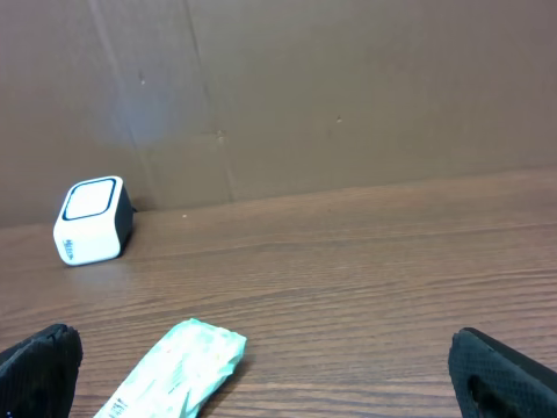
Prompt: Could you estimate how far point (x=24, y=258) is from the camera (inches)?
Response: 23.3

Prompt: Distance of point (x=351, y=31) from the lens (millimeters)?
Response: 528

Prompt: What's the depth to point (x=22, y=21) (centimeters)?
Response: 56.9

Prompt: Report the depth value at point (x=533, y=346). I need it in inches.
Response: 11.7

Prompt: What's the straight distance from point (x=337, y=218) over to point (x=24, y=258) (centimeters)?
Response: 49.8

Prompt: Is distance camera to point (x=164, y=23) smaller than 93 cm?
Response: Yes.

